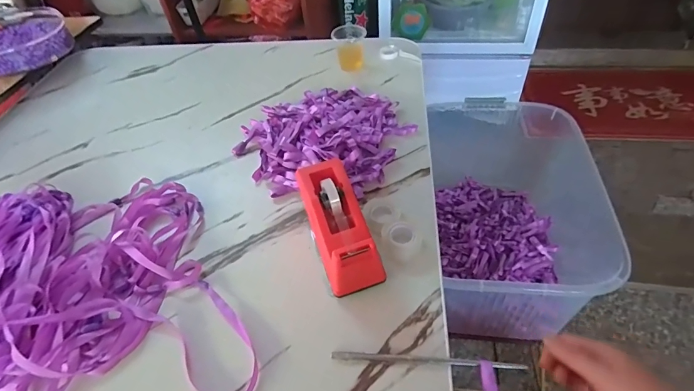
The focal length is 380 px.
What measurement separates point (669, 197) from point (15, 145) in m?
1.953

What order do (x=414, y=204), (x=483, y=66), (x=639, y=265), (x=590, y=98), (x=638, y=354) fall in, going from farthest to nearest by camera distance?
(x=590, y=98), (x=483, y=66), (x=639, y=265), (x=638, y=354), (x=414, y=204)

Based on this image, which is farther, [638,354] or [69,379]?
[638,354]

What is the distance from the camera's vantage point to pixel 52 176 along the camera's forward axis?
60.4 cm

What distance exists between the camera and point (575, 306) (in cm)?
64.7

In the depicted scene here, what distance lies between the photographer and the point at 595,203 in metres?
0.698

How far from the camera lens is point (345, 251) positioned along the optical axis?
376 mm

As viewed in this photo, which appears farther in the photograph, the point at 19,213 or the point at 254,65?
the point at 254,65

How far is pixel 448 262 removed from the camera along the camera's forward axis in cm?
80.8

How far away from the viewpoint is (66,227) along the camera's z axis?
0.510 metres

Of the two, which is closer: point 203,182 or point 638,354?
point 203,182

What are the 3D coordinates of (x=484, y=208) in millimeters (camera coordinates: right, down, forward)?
(346, 34, 956)

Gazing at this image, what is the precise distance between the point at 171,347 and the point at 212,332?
0.046 meters

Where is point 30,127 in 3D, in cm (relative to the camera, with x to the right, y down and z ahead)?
(-59.3, -12.7, 71.1)

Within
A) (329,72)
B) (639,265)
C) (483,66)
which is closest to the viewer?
(329,72)

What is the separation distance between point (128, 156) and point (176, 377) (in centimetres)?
38.8

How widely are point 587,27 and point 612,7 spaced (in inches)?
5.72

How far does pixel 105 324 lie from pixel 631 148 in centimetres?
191.0

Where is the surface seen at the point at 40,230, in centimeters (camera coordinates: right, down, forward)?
(-39.9, 4.6, 49.5)

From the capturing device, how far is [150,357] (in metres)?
0.389

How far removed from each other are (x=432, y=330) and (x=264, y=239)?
22.9cm

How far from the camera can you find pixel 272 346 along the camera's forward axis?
1.266 feet

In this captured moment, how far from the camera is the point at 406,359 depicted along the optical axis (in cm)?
36.6
